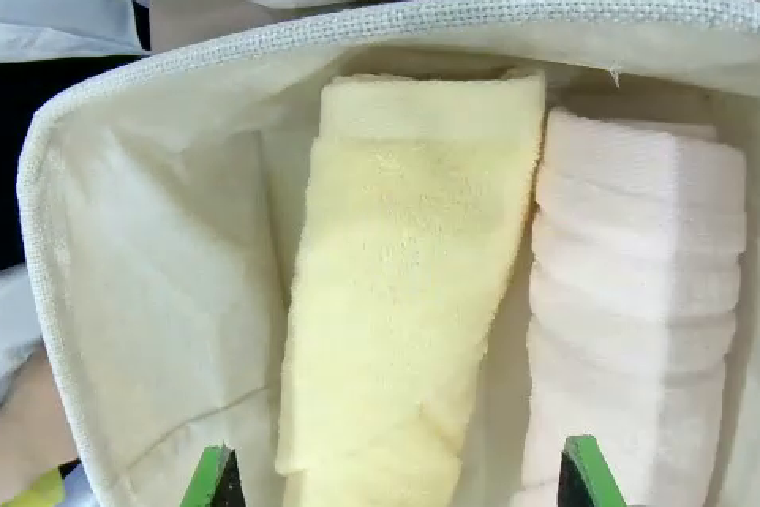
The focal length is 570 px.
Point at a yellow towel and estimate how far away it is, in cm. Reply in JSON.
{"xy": [402, 319], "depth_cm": 19.6}
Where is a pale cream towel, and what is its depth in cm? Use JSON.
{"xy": [631, 353], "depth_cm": 17.8}
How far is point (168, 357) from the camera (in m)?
0.213
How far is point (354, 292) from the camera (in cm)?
19.7
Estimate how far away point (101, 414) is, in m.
0.183
